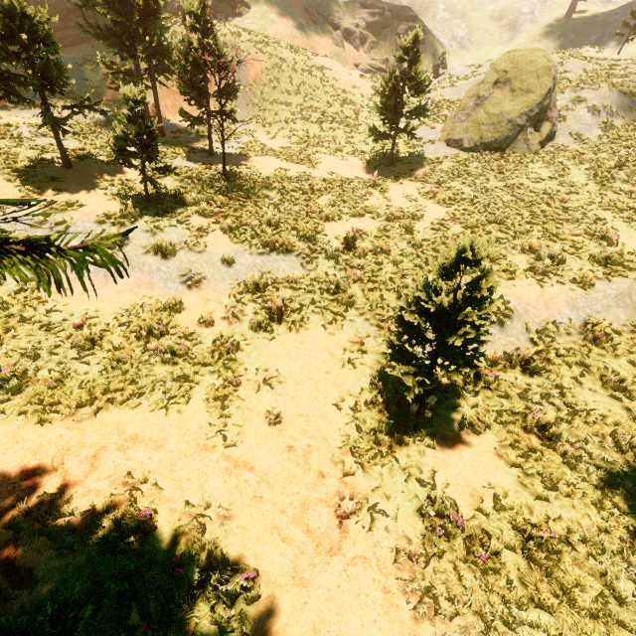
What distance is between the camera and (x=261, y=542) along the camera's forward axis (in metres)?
4.63

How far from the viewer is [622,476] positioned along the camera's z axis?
5418 millimetres

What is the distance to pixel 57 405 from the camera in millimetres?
6211

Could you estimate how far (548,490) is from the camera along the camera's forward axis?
528 cm

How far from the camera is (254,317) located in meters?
8.80

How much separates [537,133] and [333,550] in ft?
70.7

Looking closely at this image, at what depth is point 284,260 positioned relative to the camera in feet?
34.7

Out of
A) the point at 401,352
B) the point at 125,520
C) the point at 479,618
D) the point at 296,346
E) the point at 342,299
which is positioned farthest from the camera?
the point at 342,299

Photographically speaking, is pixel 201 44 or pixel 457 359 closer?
pixel 457 359

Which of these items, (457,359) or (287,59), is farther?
(287,59)

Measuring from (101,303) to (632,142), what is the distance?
24053 mm

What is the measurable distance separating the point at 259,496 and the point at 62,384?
4.86 metres

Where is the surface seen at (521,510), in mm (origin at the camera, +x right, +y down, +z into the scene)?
(3193, 3021, 4996)

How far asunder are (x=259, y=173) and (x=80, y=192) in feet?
24.1

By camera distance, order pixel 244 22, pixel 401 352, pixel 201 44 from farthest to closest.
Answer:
pixel 244 22, pixel 201 44, pixel 401 352

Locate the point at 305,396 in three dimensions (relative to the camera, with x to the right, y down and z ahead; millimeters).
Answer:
(-271, 1701, 6934)

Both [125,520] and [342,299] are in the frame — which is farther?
[342,299]

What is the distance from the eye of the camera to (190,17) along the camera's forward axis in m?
13.5

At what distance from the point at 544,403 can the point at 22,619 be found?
8049 millimetres

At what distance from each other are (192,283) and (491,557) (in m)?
9.22

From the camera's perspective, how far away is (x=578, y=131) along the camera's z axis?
17.3 meters

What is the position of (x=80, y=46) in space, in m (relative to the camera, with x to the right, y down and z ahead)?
(-24.11, -27.64, 32.34)

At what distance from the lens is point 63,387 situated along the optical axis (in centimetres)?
665
